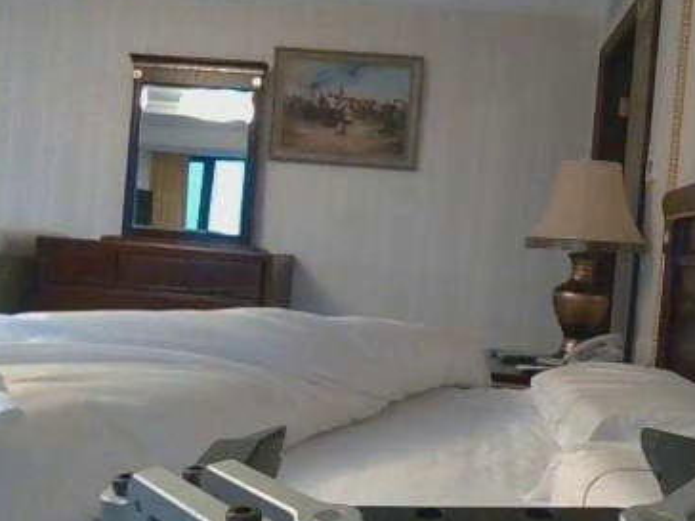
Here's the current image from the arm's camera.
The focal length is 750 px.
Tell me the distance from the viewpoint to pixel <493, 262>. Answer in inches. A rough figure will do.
Approximately 154 in.

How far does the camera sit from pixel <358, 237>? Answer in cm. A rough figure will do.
The camera is 400 cm from pixel <358, 237>.

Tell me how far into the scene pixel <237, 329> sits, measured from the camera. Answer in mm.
About 1340 mm.

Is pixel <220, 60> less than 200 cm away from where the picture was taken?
no

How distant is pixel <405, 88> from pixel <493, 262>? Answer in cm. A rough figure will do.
It's about 103 cm.

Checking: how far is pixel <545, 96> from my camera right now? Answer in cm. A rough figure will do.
Around 387 cm.

